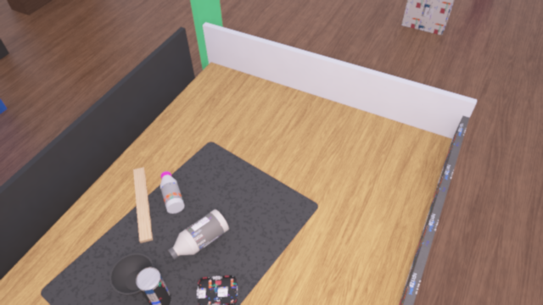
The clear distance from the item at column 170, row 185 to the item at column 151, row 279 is 22.1 centimeters.
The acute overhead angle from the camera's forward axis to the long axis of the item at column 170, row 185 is 21 degrees.
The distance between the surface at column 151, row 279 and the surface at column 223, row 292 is 19.7 centimeters.
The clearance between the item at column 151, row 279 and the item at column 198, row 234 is 7.1 centimeters.
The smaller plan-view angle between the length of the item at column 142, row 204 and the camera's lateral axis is 74 degrees.
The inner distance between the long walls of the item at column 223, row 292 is 6.9 centimeters.
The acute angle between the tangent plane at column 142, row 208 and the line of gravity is 90 degrees.
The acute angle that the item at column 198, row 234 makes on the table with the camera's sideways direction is 40 degrees.
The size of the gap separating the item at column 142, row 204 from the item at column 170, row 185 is 4.4 centimeters.
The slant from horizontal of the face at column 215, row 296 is 0 degrees.
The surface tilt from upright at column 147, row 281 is 90 degrees.
